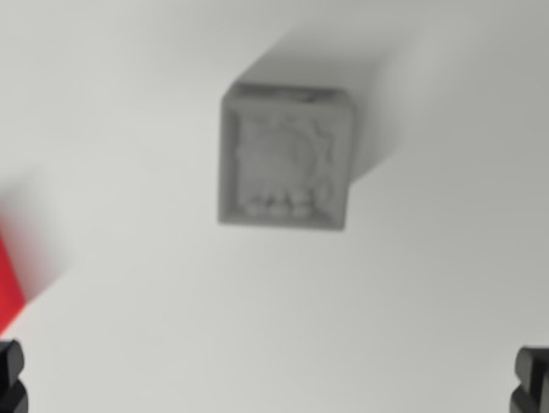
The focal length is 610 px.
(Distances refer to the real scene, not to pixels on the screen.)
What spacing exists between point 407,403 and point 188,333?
5.03 inches

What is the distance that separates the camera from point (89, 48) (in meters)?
0.288

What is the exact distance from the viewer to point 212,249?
0.319 metres

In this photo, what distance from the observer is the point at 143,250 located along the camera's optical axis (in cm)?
32.0

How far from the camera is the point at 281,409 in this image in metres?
0.349

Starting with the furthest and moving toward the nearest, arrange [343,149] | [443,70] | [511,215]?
[511,215] → [443,70] → [343,149]

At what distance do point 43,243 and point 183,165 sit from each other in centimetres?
8.5

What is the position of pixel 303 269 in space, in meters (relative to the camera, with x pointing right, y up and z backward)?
(0.015, -0.033, -0.321)

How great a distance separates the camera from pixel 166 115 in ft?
0.976

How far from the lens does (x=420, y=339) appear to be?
0.333m

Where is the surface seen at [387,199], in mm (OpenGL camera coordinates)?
(57, 4, -308)

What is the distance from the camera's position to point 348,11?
0.280 metres

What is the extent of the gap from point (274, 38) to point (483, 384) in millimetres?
217

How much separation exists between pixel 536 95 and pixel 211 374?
221 mm

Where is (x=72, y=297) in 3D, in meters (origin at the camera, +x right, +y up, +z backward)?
(-0.107, -0.048, -0.330)

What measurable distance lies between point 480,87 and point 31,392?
28.8 cm

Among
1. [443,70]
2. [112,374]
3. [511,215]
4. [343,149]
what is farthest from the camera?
[112,374]

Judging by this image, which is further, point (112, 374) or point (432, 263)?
point (112, 374)

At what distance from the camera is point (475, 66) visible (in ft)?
0.940

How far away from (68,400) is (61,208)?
0.372ft

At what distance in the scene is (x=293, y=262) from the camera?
32.0 cm

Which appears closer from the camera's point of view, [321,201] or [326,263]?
[321,201]
